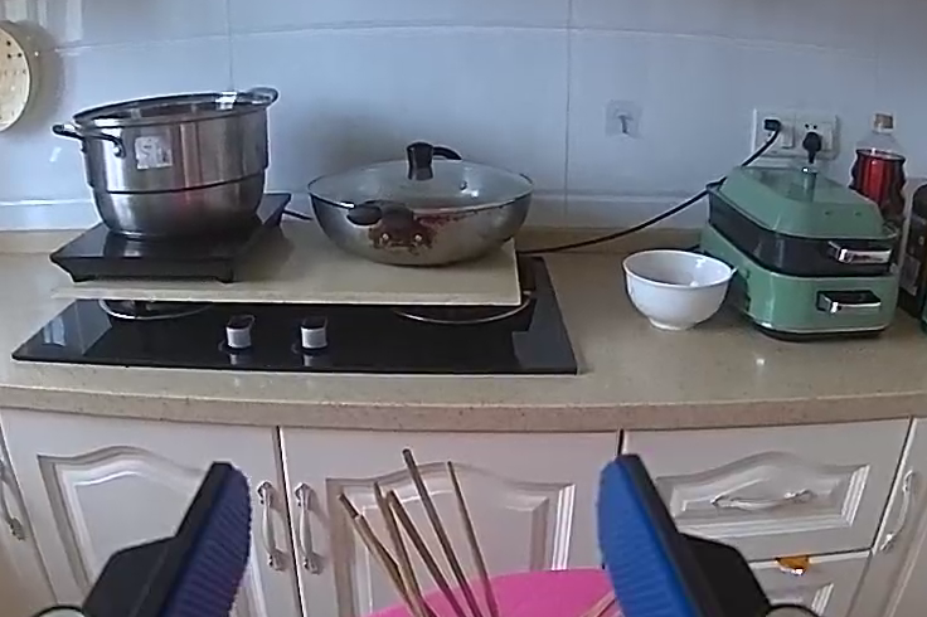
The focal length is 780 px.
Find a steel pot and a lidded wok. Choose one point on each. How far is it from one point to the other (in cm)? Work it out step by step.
Steel pot: pixel (175, 164), depth ≈ 99.2 cm
Lidded wok: pixel (421, 208), depth ≈ 97.0 cm
Gap in the image plane ≈ 33.4 cm
Depth gap = 99.2 − 97.0 = 2.2 cm
Distance = √(gap in the image plane² + depth gap²) = √(33.4² + 2.2²) = 33.5 cm
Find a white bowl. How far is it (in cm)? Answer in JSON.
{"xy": [675, 290], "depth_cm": 97.9}
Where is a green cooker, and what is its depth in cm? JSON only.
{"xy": [799, 258], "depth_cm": 93.3}
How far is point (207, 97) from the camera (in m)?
1.200
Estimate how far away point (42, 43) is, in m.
1.322
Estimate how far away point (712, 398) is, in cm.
85.0
